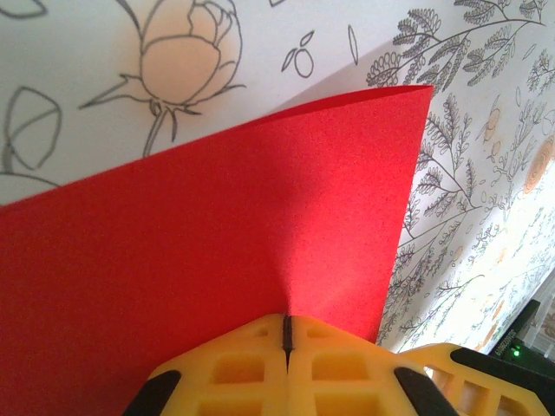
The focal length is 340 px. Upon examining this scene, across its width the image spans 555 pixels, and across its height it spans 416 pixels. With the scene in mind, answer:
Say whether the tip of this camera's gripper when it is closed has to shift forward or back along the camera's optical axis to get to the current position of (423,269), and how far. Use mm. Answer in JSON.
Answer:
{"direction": "forward", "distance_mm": 56}

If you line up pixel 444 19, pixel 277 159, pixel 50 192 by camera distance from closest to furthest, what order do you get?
pixel 50 192 → pixel 277 159 → pixel 444 19

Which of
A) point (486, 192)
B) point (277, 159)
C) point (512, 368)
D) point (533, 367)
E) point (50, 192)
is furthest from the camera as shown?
point (533, 367)

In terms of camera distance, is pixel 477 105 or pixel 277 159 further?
pixel 477 105

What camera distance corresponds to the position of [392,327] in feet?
0.50

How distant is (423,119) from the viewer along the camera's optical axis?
0.10m

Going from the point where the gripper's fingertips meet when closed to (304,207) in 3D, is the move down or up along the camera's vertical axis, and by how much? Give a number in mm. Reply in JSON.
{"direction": "up", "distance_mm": 35}

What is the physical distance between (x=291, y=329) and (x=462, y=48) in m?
0.10

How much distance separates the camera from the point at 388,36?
0.08 metres

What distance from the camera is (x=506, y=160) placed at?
6.65 inches

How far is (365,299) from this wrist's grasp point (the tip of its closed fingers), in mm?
36

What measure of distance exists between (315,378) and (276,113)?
0.05 meters

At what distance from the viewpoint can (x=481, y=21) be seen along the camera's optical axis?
103 millimetres

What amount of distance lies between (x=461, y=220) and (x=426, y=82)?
0.283ft

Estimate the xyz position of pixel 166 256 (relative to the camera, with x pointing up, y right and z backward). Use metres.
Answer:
(-0.009, -0.021, -0.061)

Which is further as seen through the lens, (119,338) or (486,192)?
(486,192)

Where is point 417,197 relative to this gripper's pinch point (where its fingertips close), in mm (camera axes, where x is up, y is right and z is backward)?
(38, 47, -26)

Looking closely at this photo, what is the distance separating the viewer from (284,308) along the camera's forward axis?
0.09 metres

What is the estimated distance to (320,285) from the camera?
96 mm

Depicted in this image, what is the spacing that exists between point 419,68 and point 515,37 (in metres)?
0.06

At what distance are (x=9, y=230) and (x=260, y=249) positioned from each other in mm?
45

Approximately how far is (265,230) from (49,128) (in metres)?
0.04

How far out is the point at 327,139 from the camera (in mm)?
75

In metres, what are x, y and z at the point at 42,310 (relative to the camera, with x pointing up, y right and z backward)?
(-0.016, -0.037, -0.051)

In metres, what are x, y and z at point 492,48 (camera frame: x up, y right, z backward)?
(0.055, 0.073, -0.114)

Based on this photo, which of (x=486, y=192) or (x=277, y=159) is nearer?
(x=277, y=159)

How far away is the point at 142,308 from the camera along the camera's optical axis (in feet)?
0.20
